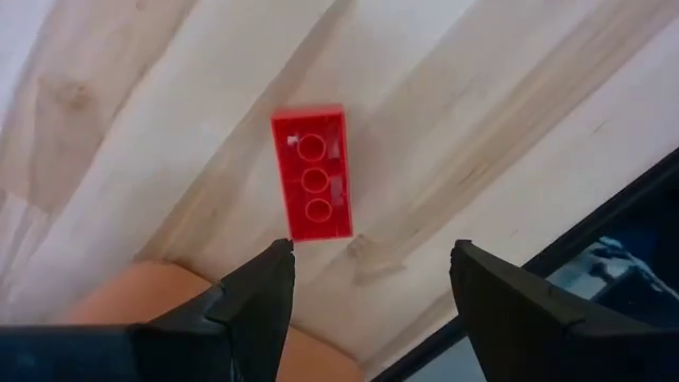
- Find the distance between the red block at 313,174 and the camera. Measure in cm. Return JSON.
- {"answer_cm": 15.9}
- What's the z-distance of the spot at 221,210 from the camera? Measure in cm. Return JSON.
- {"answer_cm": 18.9}
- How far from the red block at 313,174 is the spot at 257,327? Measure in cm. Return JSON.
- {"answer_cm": 9.5}
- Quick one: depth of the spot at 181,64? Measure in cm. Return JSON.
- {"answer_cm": 15.5}
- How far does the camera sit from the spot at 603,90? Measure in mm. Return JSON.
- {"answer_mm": 172}
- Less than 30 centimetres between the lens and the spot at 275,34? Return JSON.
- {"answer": true}
